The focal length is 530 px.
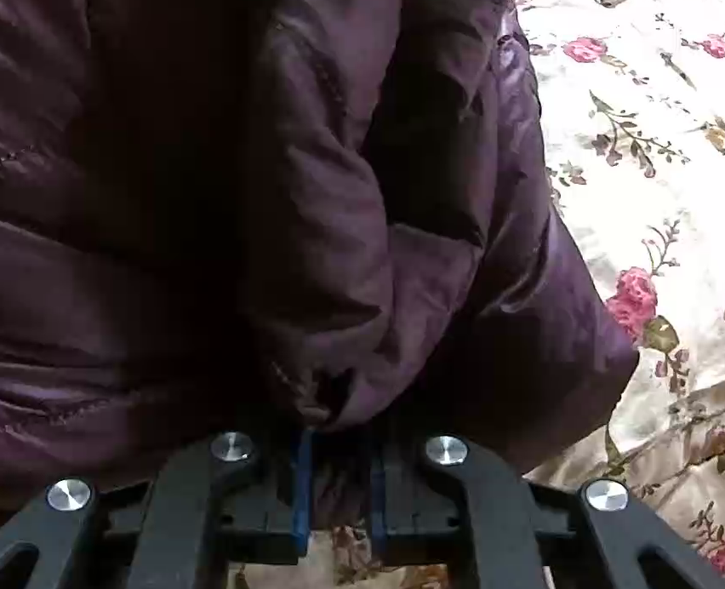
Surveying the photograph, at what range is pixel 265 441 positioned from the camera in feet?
0.271

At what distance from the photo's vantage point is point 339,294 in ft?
0.242

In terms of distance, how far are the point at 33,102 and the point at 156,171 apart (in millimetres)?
28

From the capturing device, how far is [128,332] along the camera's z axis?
9.1 cm

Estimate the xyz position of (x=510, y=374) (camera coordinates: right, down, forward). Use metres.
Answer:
(0.028, 0.015, 0.096)

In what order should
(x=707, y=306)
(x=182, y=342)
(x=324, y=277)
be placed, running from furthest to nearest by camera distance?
(x=707, y=306) > (x=182, y=342) > (x=324, y=277)

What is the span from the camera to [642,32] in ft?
0.660

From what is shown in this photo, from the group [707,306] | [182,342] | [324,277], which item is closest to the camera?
[324,277]

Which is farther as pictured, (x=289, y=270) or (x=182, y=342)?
(x=182, y=342)

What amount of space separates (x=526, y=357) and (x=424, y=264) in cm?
2.8

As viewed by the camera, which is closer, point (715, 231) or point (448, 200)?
point (448, 200)

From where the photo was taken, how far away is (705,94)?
0.588ft

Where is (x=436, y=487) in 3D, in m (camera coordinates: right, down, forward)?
(0.012, 0.030, 0.076)

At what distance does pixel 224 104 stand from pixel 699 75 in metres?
0.216

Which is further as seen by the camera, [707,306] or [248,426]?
[707,306]

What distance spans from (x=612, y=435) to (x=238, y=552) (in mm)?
104

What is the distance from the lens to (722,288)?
0.141 m

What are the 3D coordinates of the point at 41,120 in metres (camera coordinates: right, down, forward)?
(-0.059, -0.030, 0.079)

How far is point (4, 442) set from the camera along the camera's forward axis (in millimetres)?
81

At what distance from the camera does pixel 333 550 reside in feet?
0.387

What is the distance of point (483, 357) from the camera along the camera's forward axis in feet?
0.314

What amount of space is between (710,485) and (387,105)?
0.502 feet

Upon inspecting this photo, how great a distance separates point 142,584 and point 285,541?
22 millimetres
